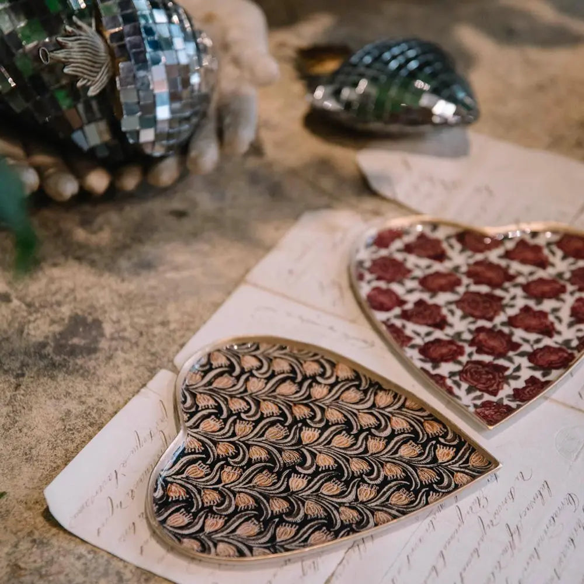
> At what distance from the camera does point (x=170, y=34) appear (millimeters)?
457 millimeters or so.
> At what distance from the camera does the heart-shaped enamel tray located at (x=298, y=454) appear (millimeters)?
417 millimeters or so.
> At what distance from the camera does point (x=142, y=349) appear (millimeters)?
462 millimeters or so.
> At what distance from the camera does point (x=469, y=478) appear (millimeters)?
411 millimeters or so.
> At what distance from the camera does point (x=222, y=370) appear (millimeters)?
444 millimeters or so.
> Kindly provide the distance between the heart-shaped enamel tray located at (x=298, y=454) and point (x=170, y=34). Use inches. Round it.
I get 7 inches.
